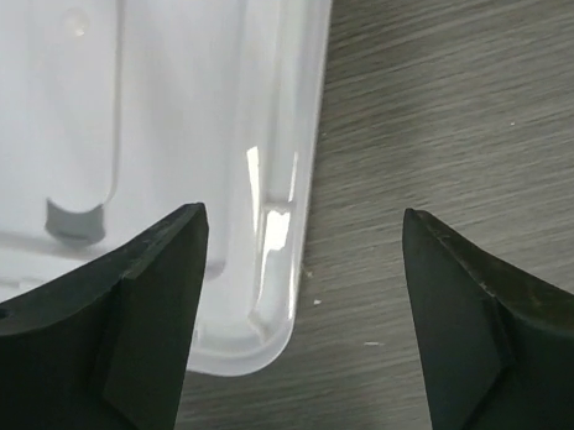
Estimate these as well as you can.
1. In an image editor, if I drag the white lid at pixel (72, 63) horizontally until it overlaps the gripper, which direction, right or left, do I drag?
right
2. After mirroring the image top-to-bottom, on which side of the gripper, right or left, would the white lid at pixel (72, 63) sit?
left
